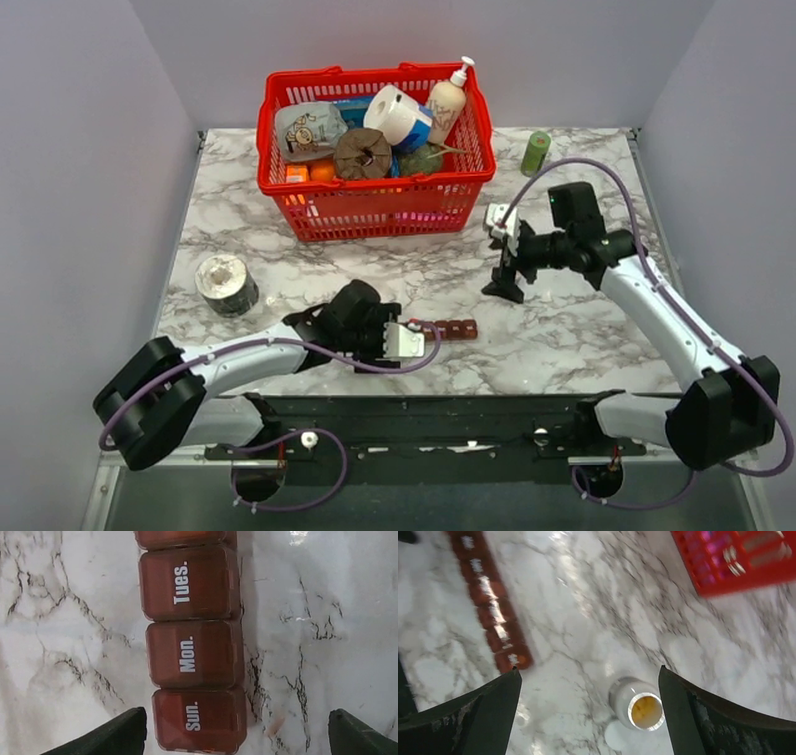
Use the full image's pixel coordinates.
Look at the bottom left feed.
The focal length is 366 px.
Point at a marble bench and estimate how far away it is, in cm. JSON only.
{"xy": [391, 585], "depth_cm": 14.4}
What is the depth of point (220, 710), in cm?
14.9
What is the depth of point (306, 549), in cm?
15.1
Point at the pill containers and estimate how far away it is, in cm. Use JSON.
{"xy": [190, 631], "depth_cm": 14.7}
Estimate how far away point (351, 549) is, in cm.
14.6
